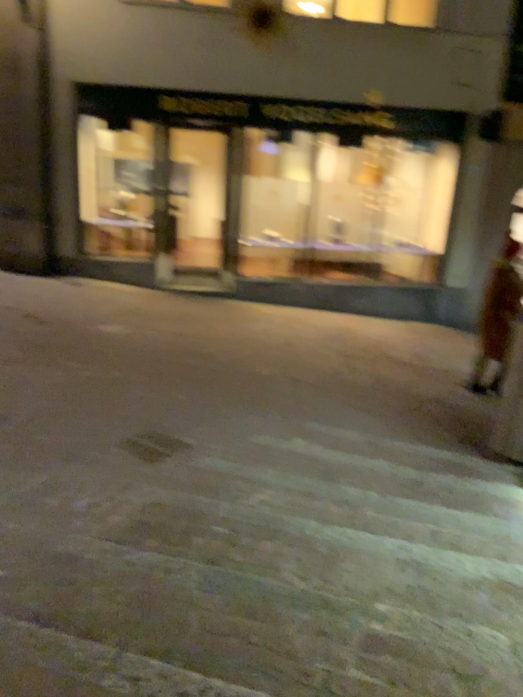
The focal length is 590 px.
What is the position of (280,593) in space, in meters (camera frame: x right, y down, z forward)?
(0.08, 0.99, 2.30)

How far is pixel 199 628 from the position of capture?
2.05 metres

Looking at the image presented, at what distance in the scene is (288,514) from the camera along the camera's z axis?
306cm

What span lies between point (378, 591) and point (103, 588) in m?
1.09

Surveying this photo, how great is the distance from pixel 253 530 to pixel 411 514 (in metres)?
0.97

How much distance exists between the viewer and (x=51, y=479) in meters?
3.17

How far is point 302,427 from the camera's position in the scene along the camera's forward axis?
471 centimetres

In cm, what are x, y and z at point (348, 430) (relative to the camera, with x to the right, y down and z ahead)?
(73, 73, 481)

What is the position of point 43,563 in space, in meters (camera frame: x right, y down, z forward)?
(-0.88, 0.90, 2.37)

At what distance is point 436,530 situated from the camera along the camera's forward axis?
3.06 metres

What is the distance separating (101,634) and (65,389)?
9.28 feet

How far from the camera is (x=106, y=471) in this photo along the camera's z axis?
3.37 meters

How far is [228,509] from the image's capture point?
10.0 ft

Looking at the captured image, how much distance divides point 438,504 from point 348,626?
1549 mm

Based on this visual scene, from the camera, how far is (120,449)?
3715 millimetres

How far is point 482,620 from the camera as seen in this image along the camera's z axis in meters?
2.23

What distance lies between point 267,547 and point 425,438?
2.62 meters
